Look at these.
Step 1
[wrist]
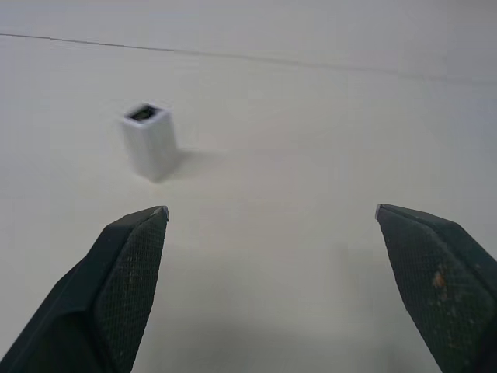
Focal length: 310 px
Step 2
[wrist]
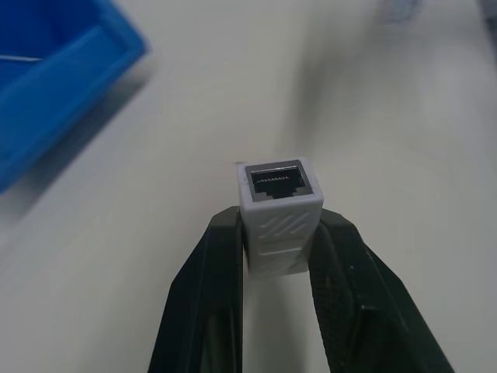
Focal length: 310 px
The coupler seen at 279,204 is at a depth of 7.6 centimeters.
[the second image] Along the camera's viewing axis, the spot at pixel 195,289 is 6.3 centimeters out.
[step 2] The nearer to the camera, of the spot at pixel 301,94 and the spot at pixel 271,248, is the spot at pixel 271,248.
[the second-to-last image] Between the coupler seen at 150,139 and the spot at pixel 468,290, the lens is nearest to the spot at pixel 468,290.
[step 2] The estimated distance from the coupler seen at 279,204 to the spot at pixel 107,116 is 15.7 centimeters.
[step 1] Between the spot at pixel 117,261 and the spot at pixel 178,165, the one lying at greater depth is the spot at pixel 178,165.
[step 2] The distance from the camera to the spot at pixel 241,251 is 7.3 centimeters.
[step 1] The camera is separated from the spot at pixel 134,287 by 7.2 centimeters.
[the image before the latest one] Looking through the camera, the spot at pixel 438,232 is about 7.1 centimeters away.
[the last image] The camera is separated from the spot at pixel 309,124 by 18.9 centimeters.
